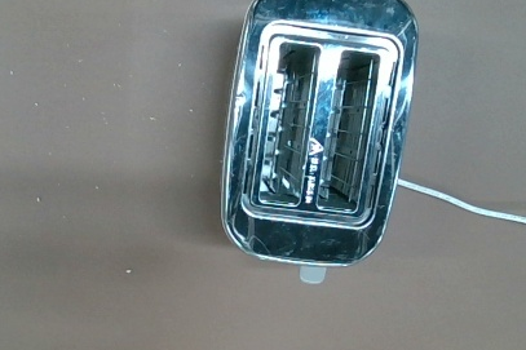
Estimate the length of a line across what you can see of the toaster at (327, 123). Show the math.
True size: about 15.5 cm
Edges: (229, 109), (405, 135)
Size in the image = sqrt((405 - 229)^2 + (135 - 109)^2) = 178 px
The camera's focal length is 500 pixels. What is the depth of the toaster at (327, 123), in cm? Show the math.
Depth = focal length * true size / size in the image = 500 * 15.5 / 178 = 43.5 cm
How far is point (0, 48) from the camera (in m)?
0.588
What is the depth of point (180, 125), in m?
0.606
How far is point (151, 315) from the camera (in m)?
0.647
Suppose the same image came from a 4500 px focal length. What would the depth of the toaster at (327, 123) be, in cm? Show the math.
Depth = focal length * true size / size in the image = 4500 * 15.5 / 178 = 391.9 cm
